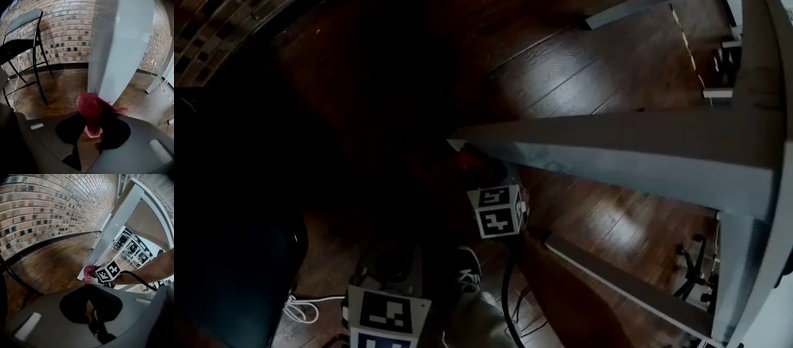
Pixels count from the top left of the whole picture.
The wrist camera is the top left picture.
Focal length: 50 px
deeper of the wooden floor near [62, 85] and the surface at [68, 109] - The wooden floor near [62, 85]
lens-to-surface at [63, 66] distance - 66 cm
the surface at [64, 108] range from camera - 31 cm
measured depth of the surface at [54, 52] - 53 cm
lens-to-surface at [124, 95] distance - 39 cm
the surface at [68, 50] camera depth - 53 cm
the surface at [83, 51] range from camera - 55 cm
